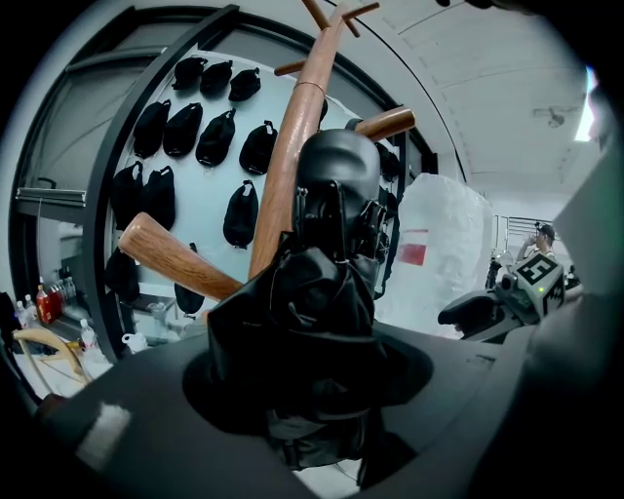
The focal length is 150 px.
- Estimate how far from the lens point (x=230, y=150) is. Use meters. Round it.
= 0.52
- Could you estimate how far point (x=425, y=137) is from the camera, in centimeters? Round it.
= 129
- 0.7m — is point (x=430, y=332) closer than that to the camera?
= yep
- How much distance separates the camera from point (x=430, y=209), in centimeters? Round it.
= 33
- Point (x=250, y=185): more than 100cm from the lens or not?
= nope
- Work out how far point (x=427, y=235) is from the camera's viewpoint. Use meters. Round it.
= 0.33
